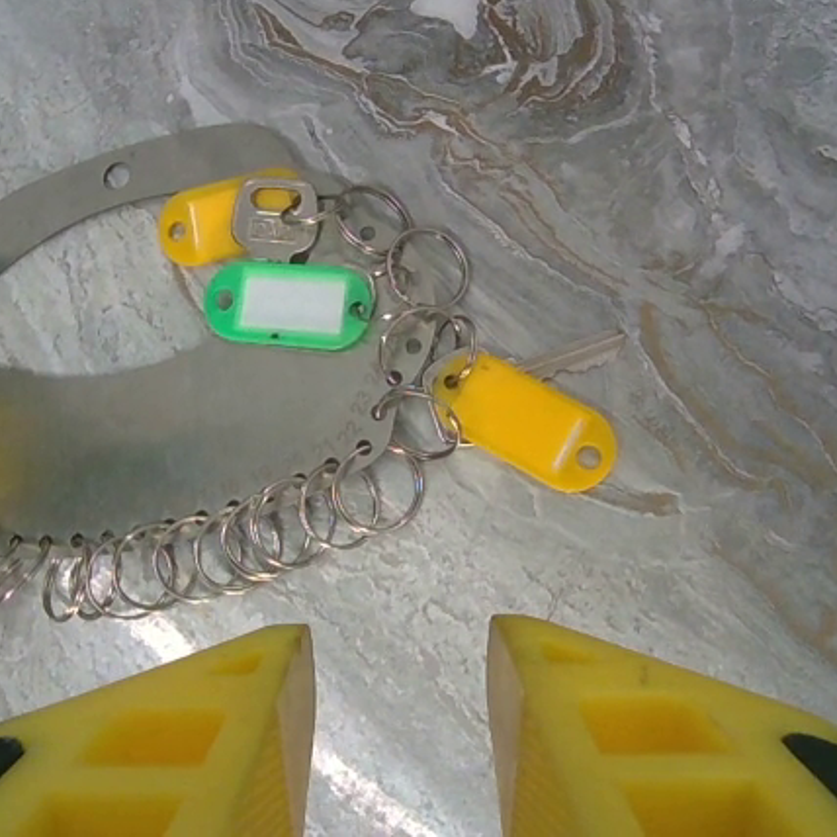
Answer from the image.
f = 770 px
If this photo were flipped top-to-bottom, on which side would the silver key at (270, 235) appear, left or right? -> Left.
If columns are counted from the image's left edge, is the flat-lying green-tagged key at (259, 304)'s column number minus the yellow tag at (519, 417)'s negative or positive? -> Negative.
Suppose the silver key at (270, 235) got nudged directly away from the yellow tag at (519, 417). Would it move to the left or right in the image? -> Left.
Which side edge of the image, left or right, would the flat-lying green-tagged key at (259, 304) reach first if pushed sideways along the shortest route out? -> Left.
